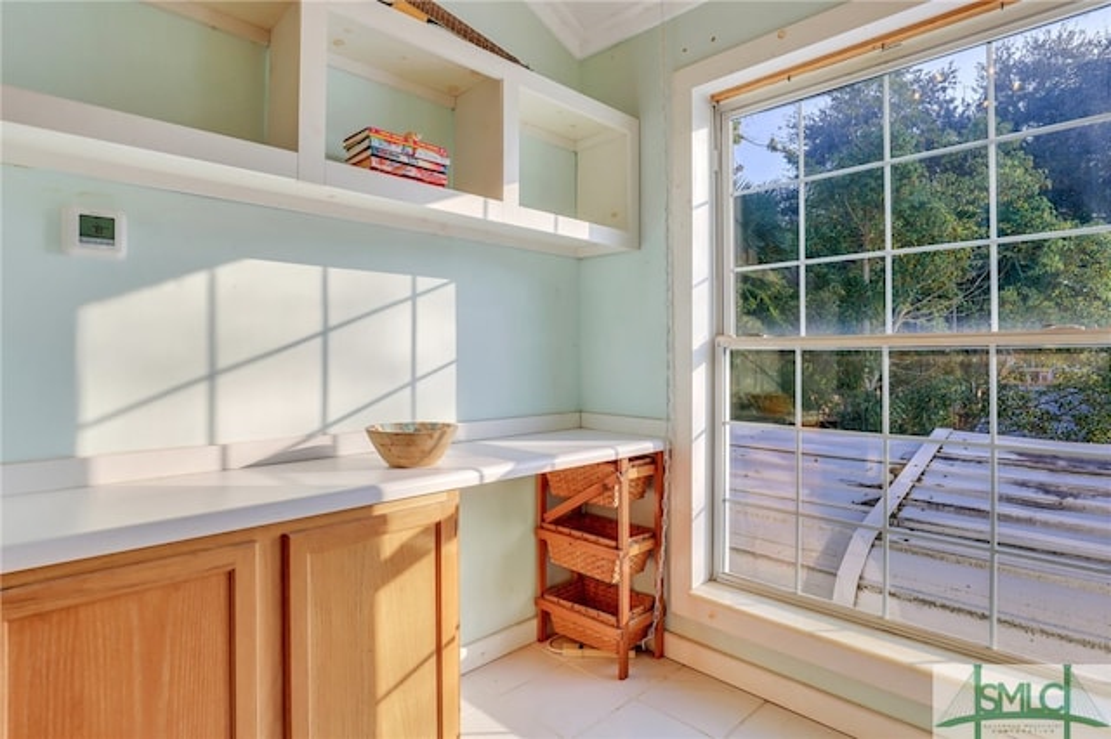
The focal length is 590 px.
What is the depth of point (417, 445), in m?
1.68
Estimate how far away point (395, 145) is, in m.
1.78
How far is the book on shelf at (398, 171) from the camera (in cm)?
177.5
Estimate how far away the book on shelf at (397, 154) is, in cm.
176.7
